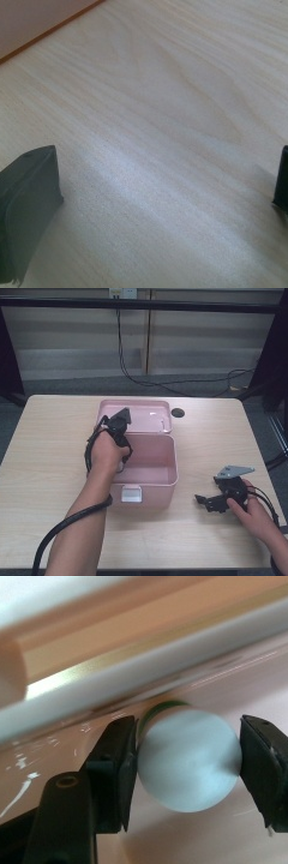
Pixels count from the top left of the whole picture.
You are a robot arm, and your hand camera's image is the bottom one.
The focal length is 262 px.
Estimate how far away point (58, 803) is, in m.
0.061
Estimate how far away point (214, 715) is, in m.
0.094
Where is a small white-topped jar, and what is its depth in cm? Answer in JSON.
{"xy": [188, 759], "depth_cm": 9.3}
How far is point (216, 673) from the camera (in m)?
0.147
